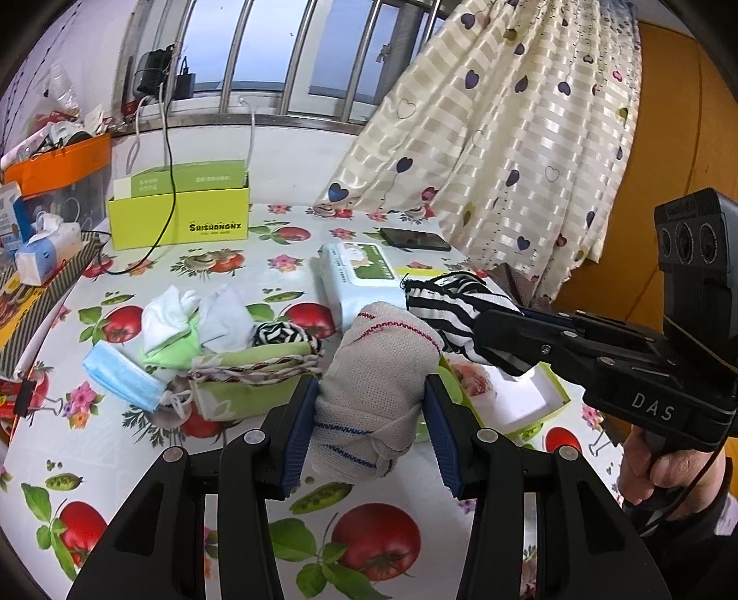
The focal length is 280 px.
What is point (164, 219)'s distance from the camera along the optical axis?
371 mm

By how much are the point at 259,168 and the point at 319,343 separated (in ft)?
1.61

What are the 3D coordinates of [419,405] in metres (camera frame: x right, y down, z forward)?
(0.021, 0.038, 0.109)

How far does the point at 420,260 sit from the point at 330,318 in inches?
11.03

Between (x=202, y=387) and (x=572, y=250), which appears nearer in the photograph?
(x=202, y=387)

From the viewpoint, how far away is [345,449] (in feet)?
0.33

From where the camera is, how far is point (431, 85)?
0.48m

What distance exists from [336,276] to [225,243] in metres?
0.26

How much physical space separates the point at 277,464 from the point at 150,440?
0.661ft

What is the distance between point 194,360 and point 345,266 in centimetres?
20.0

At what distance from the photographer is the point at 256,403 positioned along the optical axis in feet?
0.69

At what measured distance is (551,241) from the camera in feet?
2.64

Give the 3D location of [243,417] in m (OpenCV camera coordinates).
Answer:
(-0.105, 0.091, 0.214)

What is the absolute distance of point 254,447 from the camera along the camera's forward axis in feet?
0.23

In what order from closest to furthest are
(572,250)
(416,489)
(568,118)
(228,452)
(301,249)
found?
(228,452)
(416,489)
(301,249)
(568,118)
(572,250)

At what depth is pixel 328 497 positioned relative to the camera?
0.601 feet

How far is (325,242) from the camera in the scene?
1.714ft

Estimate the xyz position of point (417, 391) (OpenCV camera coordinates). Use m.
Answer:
(0.020, 0.033, 0.109)

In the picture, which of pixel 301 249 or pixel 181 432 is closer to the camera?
pixel 181 432

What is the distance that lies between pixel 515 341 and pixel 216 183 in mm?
464

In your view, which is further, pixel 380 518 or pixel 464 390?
pixel 464 390

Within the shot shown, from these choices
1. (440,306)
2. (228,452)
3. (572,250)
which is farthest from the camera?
(572,250)

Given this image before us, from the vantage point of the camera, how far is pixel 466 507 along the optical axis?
19.1cm
